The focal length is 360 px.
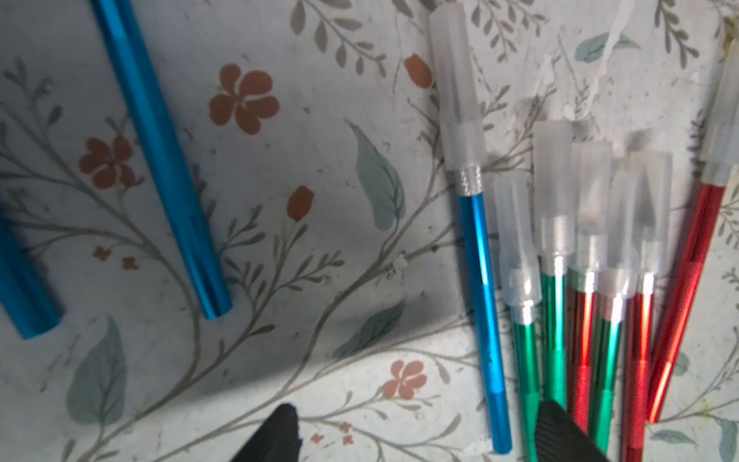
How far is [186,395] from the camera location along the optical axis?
0.117m

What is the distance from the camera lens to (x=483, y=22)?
9.9cm

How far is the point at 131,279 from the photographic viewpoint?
0.106 m

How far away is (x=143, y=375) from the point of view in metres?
0.114

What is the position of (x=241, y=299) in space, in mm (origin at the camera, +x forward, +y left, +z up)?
(111, 36, -18)

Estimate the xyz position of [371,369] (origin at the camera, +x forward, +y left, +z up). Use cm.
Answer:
(12.2, -0.2, -4.3)

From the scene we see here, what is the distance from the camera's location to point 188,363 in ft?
0.375

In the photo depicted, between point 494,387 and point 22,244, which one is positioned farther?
point 494,387

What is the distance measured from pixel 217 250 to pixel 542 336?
11.0cm

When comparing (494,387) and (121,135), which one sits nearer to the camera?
(121,135)

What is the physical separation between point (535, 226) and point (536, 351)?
1.66 inches

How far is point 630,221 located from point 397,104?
0.083 m

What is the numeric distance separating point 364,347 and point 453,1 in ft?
0.333

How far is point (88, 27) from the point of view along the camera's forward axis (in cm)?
9.1

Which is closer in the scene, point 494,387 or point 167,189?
point 167,189

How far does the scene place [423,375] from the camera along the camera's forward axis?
12.6cm

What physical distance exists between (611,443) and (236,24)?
0.199 meters

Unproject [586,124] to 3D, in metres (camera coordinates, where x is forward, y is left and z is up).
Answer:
(0.110, -0.072, 0.033)

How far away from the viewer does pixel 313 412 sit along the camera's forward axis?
0.406 ft

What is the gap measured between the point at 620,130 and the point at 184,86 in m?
0.132

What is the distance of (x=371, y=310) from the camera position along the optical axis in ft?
0.384
